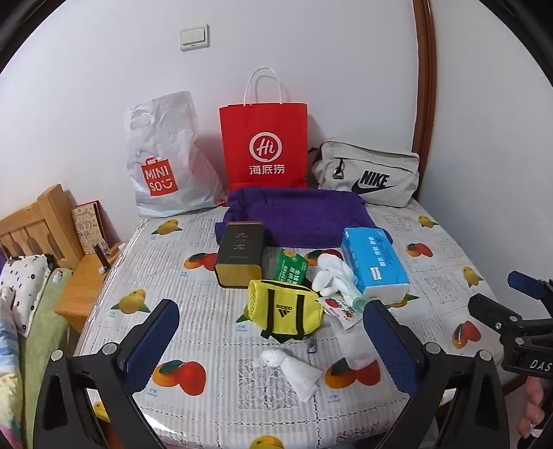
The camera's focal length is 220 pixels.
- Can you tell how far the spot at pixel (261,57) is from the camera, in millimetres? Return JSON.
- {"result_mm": 524}
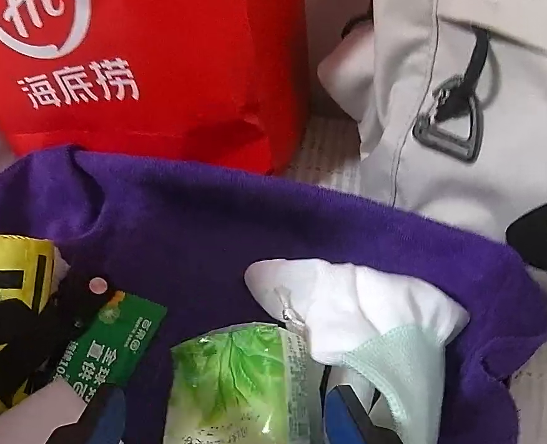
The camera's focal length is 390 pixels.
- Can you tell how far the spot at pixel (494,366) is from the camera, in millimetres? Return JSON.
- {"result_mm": 133}
